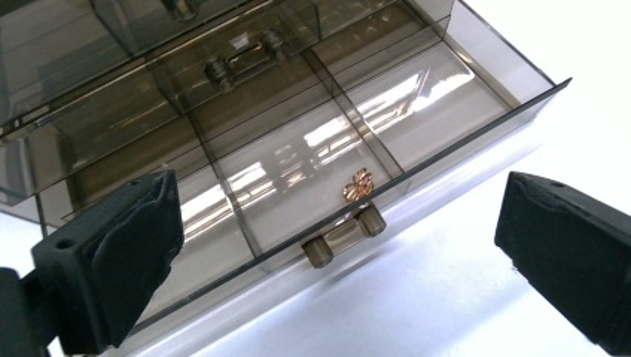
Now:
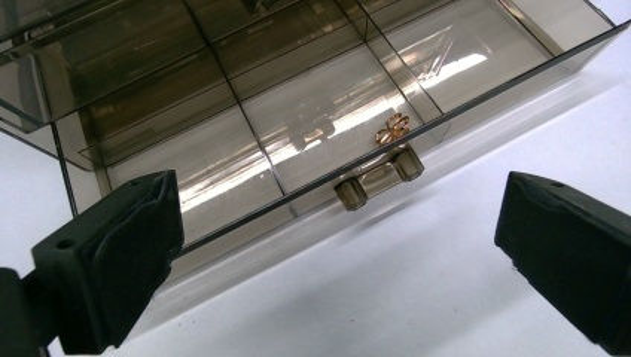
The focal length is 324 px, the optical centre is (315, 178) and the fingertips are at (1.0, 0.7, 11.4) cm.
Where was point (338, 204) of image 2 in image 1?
[306, 260]
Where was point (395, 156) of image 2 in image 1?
[358, 214]
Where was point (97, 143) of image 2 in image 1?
[81, 207]
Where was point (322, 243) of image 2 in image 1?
[294, 297]
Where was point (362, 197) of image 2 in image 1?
[327, 255]
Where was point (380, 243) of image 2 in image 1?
[350, 294]
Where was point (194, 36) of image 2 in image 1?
[173, 105]
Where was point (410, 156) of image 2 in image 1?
[372, 214]
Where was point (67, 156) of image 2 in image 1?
[49, 221]
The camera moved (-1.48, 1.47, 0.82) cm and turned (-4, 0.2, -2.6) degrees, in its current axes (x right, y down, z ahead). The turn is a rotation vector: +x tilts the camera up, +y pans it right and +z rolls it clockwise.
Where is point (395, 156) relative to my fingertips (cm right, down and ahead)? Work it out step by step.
In image 1: (358, 214)
Lens distortion: small
With the camera's turn undone = (358, 214) rotated by (4, -0.2, 2.6) degrees = (355, 193)
Disparity in x = 355 - 395 = -40 px
Pixels from centre = 355 - 315 = 40 px
Depth = (focal length · move right - pixels from centre · move ahead) / disparity = (324 · (-1.48) - 40 · 0.82) / (-40) = (-479.52 - 32.8) / (-40) = -512.32 / (-40) = 12.8 cm
Right of the camera = (x - centre x) · depth / focal length = (395 - 315) · 12.8 / 324 = 3.2 cm
Down from the camera = (y - centre y) · depth / focal length = (156 - 178) · 12.8 / 324 = -0.9 cm
From the fingertips = (right, down, depth) - fingertips = (3.2, -0.9, 12.8) - (1.0, 0.7, 11.4) = (2.2, -1.6, 1.4) cm
Between the fingers? no
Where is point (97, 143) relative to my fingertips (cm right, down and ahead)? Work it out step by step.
In image 1: (81, 207)
Lens distortion: small
With the camera's turn undone = (81, 207) rotated by (4, -0.2, 2.6) degrees = (79, 174)
Disparity in y = 174 - 143 = 31 px
Pixels from centre = 174 - 178 = -4 px
Depth = (focal length · move down - pixels from centre · move ahead) / disparity = (324 · 1.47 - (-4) · 0.82) / 31 = (476.28 - (-3.28)) / 31 = 479.56 / 31 = 15.5 cm
Right of the camera = (x - centre x) · depth / focal length = (97 - 315) · 15.5 / 324 = -10.4 cm
Down from the camera = (y - centre y) · depth / focal length = (143 - 178) · 15.5 / 324 = -1.7 cm
From the fingertips = (right, down, depth) - fingertips = (-10.4, -1.7, 15.5) - (1.0, 0.7, 11.4) = (-11.4, -2.4, 4.1) cm
Between the fingers? no
